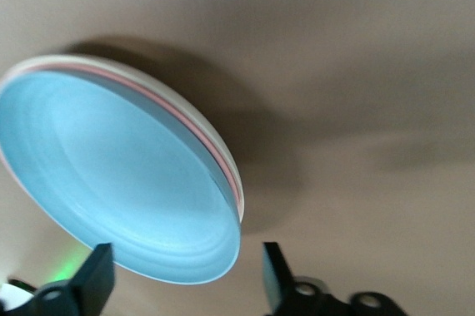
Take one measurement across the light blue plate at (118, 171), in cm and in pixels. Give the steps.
Actual size ≈ 18.3 cm
Edge pixels: (3, 82), (234, 261)
Size in the image = √((234 − 3)² + (261 − 82)²) = 292 px
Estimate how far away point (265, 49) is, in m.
0.169
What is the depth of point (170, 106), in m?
0.171
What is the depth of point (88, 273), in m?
0.125
